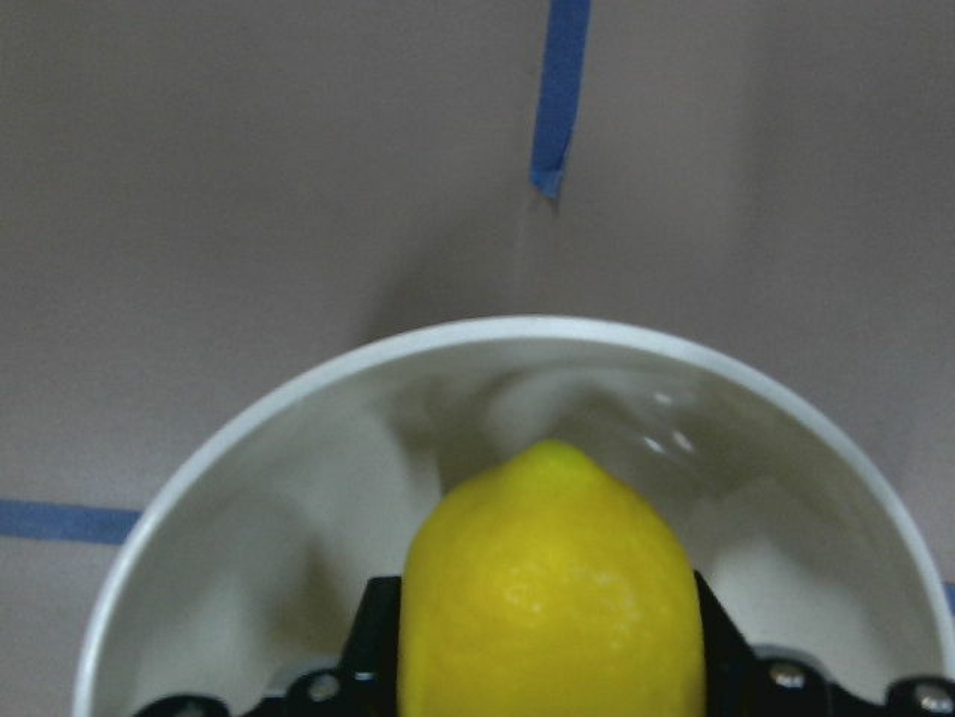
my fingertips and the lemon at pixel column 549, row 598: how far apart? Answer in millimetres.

41

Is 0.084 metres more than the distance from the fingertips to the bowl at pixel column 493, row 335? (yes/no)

yes

